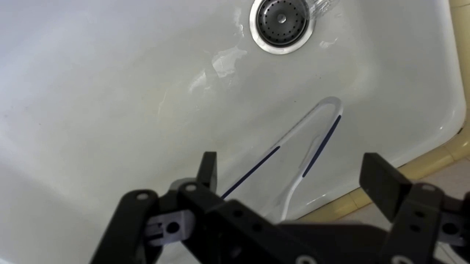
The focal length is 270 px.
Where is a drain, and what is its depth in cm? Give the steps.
Location: (283, 23)
Edge pixels: (257, 23), (307, 23)
Size in pixels = 307 - 257 = 50 px
Actual size ≈ 8.4 cm
Depth = focal length * actual size / size in pixels = 270 * 8.4 / 50 = 45.4 cm
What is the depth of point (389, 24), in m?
0.385
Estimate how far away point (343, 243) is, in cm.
8.6
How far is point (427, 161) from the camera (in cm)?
39.9
